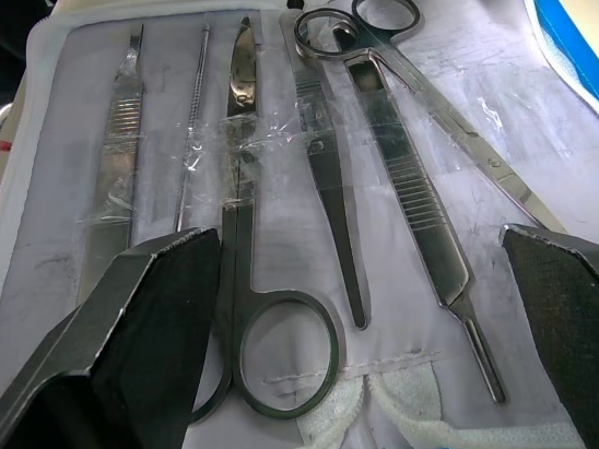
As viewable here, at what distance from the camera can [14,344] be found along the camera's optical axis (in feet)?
0.31

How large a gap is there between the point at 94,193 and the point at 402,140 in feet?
0.27

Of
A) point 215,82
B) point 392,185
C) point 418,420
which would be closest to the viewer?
point 418,420

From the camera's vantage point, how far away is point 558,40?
0.13 metres

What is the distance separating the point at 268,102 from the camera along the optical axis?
4.95 inches

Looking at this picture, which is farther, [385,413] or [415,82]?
[415,82]

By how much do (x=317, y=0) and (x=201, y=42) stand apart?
0.143 feet

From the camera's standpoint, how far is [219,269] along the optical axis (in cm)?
9.9

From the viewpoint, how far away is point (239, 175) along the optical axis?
113 mm

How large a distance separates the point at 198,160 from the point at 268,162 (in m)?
0.02

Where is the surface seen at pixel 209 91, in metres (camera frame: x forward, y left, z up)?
(0.129, 0.027, 0.040)

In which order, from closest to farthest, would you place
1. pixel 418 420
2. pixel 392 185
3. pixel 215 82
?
1. pixel 418 420
2. pixel 392 185
3. pixel 215 82

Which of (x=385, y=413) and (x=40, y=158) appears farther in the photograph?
(x=40, y=158)

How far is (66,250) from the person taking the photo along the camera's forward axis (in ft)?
0.34

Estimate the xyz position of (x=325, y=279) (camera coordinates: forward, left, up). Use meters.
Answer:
(0.098, -0.006, -0.012)

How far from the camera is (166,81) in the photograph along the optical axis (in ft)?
0.44

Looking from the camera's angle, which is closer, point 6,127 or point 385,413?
point 385,413

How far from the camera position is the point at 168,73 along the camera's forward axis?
0.14 meters

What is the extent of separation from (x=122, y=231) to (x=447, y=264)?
0.08 metres

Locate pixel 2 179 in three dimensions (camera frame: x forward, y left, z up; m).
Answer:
(0.118, 0.080, 0.012)

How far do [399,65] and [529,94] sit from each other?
0.04 meters

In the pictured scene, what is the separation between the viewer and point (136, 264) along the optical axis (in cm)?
7.0

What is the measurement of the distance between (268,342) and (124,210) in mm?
51
